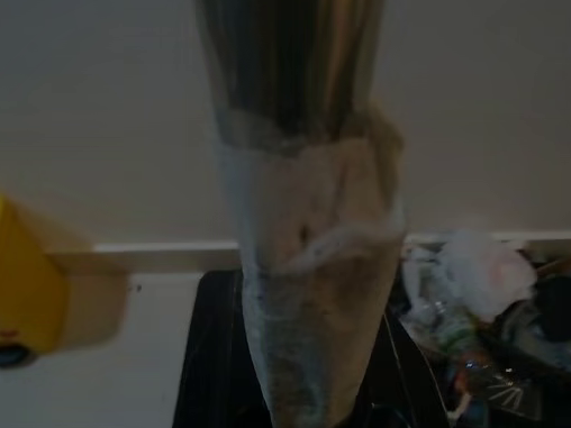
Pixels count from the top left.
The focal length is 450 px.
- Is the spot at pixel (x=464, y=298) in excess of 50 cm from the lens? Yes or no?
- yes
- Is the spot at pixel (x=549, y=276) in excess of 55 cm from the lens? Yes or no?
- yes
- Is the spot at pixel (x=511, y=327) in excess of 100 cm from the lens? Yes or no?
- no
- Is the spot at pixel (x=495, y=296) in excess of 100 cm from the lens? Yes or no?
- no
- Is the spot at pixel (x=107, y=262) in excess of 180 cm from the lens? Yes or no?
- no
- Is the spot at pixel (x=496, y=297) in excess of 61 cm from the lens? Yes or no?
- yes
